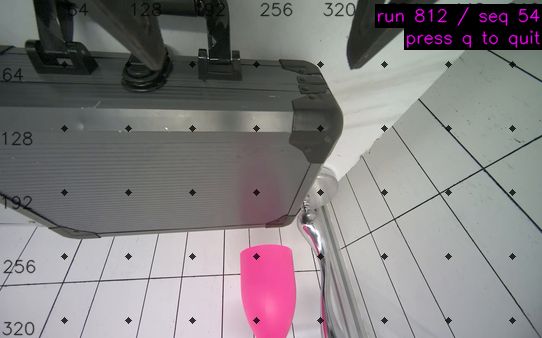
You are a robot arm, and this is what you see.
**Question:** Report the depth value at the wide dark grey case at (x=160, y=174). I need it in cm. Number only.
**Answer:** 17.0

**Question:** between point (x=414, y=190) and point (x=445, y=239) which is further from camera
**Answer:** point (x=414, y=190)

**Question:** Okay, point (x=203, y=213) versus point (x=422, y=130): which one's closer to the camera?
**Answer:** point (x=203, y=213)

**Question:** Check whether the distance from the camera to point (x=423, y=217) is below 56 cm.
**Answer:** Yes.

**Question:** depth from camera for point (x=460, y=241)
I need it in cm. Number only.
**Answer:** 23.9

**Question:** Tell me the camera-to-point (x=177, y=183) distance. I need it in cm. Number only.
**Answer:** 18.2

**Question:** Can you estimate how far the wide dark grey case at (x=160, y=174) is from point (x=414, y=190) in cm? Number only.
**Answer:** 35.1

